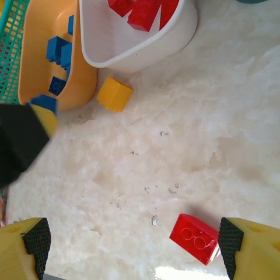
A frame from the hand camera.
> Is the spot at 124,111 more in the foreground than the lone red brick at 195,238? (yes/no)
no
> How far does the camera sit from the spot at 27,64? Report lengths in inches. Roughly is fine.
17 inches
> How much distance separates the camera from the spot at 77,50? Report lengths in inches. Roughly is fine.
14 inches
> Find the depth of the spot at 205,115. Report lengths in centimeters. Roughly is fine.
28 centimeters
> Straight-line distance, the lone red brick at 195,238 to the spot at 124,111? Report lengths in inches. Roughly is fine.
8 inches
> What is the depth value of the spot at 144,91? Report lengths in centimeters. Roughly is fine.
34 centimeters
